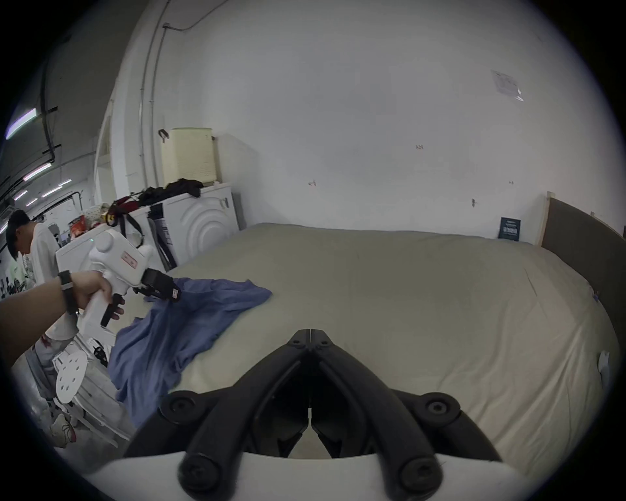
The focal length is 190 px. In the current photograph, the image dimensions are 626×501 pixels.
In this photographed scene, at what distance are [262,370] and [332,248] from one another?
2.448 ft

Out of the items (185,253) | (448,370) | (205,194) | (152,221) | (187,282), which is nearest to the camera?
(448,370)

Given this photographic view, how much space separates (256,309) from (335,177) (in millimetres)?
867

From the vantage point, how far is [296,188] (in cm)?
116.5

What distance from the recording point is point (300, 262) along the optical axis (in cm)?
70.5

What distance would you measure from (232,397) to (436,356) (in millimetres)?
388

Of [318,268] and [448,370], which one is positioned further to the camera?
[318,268]

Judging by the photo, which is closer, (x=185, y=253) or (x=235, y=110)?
(x=185, y=253)

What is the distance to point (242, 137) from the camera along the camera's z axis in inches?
45.48

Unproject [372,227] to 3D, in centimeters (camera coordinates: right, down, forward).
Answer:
(35.6, -14.2, 106.6)

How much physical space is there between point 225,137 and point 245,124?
9.40 inches

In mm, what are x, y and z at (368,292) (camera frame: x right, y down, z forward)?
(156, 117, 495)

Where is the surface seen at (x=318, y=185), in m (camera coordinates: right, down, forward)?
(0.034, -0.406, 1.099)

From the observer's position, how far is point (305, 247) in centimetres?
83.5

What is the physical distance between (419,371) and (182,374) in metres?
0.480

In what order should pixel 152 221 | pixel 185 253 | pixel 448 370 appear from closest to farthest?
1. pixel 448 370
2. pixel 152 221
3. pixel 185 253

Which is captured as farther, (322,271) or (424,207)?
(424,207)

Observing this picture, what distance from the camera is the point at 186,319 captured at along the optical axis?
1.313 ft

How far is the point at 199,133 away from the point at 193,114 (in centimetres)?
53.4

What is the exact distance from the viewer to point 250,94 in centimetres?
97.7

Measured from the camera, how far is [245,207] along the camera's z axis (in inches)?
55.14

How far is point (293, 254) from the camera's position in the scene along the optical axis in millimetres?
776

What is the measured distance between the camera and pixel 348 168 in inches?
38.89
